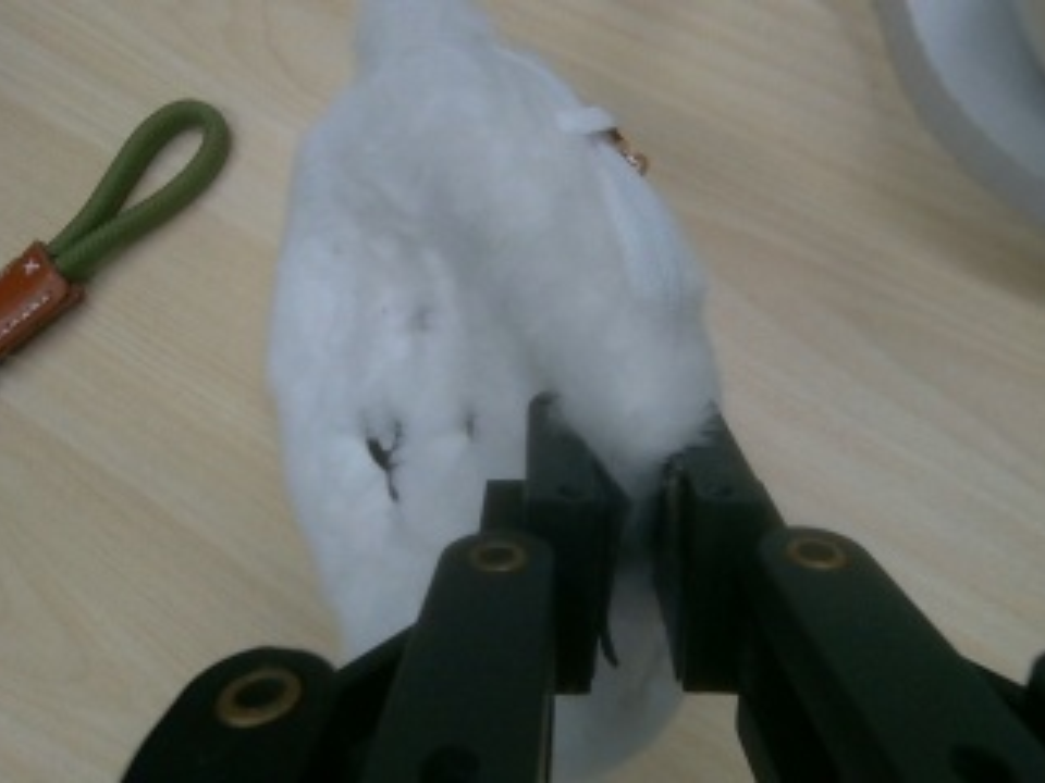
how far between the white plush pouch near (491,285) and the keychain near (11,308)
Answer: 7.0 in
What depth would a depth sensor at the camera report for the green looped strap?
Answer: 8.3 in
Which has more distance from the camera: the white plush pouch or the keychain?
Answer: The keychain
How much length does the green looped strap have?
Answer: 2.6 in
